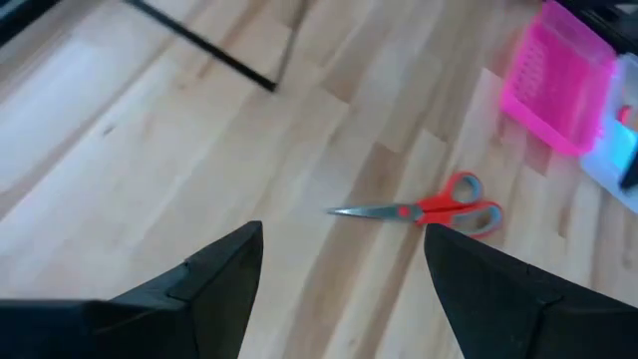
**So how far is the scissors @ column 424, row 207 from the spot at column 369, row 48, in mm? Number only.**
201

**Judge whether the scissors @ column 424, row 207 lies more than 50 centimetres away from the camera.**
no

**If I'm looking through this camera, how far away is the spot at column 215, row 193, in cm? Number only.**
28.9

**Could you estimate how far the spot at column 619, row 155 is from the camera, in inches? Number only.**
16.6

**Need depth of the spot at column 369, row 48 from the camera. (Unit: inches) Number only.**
15.3

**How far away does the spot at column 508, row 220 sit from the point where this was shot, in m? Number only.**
0.378

